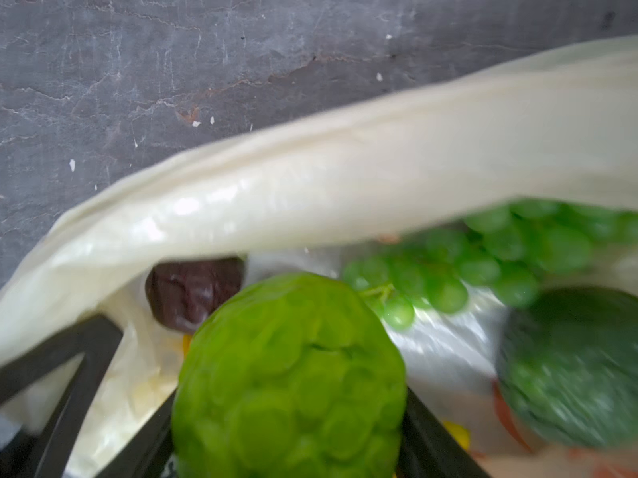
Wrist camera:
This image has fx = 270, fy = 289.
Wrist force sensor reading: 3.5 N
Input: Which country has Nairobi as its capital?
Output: Kenya
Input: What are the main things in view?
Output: Bumpy green fruit, green grapes, dark green round item, dark purple item, pale bag-like container, black gripper
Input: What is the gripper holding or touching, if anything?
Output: The gripper is holding a bumpy, bright green fruit.
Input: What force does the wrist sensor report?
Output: 3.5 N
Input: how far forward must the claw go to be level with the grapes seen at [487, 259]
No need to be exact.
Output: 2 in.
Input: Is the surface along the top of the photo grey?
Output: Yes, it is grey
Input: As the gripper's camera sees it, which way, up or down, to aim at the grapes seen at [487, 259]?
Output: Up.
